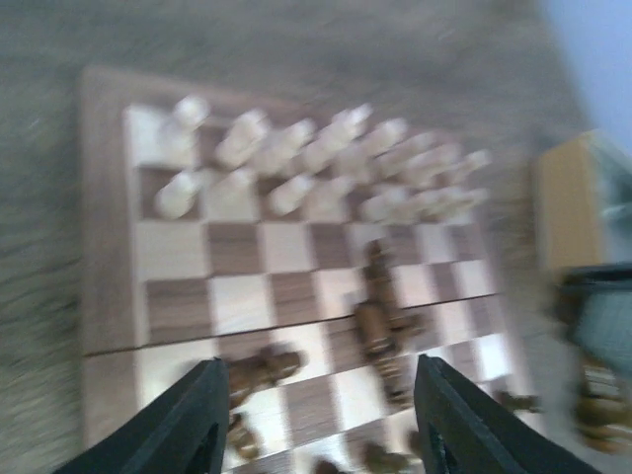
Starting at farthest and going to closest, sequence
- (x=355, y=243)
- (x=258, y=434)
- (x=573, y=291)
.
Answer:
(x=355, y=243) → (x=258, y=434) → (x=573, y=291)

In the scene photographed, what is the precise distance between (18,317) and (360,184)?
202 millimetres

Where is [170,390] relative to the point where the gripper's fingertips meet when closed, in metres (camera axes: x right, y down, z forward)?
(-0.030, -0.006, -0.021)

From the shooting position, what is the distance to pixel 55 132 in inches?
7.86

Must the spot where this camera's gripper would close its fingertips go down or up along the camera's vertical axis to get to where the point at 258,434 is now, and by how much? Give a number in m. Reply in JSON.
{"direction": "down", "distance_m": 0.057}

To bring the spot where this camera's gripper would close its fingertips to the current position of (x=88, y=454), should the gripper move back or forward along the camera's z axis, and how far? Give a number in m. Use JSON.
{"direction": "back", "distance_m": 0.041}

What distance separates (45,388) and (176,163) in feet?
0.391

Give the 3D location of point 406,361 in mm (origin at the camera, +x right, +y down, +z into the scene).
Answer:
(53, 75, 239)

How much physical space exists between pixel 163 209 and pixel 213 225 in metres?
0.026

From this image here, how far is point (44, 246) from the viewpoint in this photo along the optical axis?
182 mm

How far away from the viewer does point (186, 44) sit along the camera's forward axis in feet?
0.845

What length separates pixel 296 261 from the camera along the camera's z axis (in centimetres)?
22.1

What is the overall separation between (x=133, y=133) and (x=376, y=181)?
157 millimetres

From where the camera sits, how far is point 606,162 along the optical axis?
1.531 feet

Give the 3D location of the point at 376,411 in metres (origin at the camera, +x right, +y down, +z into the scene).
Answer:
(0.032, 0.097, 0.218)

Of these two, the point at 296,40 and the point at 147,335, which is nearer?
the point at 147,335

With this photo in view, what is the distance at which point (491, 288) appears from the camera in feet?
0.994

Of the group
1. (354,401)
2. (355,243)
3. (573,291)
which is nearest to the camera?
(573,291)

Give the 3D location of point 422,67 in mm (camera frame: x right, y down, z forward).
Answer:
(105, -178, 396)

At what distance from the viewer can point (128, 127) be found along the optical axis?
195mm

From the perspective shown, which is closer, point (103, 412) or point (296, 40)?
point (103, 412)

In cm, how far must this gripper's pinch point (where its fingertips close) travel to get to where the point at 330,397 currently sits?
12.1

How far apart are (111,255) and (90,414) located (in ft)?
0.215

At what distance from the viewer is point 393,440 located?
218 millimetres

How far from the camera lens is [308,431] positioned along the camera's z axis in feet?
0.639

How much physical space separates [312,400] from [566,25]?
0.765 meters

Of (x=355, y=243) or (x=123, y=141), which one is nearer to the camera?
(x=123, y=141)
